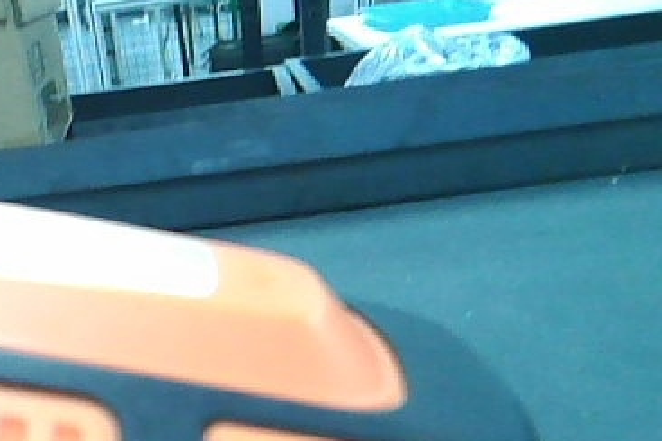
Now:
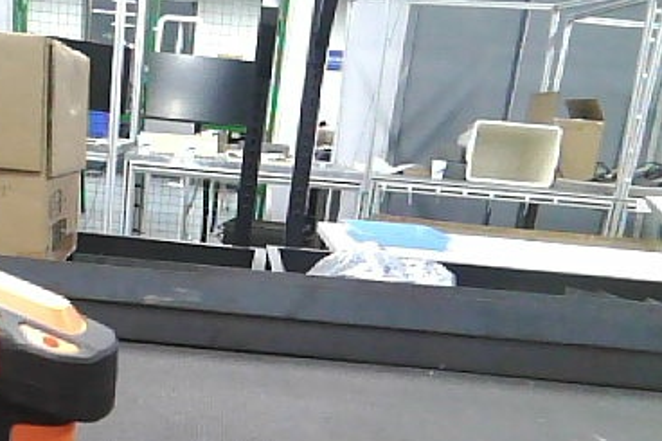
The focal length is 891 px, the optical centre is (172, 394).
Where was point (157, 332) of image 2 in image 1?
[219, 211]
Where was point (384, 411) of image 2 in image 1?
[596, 259]
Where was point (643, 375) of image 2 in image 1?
out of view
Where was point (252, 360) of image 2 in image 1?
[363, 222]
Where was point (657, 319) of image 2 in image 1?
out of view
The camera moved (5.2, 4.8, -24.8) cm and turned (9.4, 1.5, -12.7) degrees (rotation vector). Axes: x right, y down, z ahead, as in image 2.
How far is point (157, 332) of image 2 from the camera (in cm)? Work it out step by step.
Same point in image 1: (219, 211)
Lens distortion: small
With the camera's turn undone = (219, 211) rotated by (-9.4, -1.5, 12.7) degrees = (217, 371)
Disparity in x = 217 - 157 = 60 px
Pixels from centre = 217 - 172 = 45 px
Depth = (focal length * move right - pixels from centre * move ahead) / disparity = (891 * 5.2 - 45 * (-24.8)) / 60 = (4633.2 - (-1116)) / 60 = 5749.2 / 60 = 95.8 cm
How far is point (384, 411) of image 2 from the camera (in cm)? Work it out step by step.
Same point in image 1: (596, 259)
Lens distortion: small
With the camera's turn undone = (596, 259) rotated by (-9.4, -1.5, 12.7) degrees = (570, 498)
Disparity in x = 570 - 384 = 186 px
Pixels from centre = 570 - 172 = 398 px
Depth = (focal length * move right - pixels from centre * move ahead) / disparity = (891 * 5.2 - 398 * (-24.8)) / 186 = (4633.2 - (-9870.4)) / 186 = 14503.6 / 186 = 78.0 cm
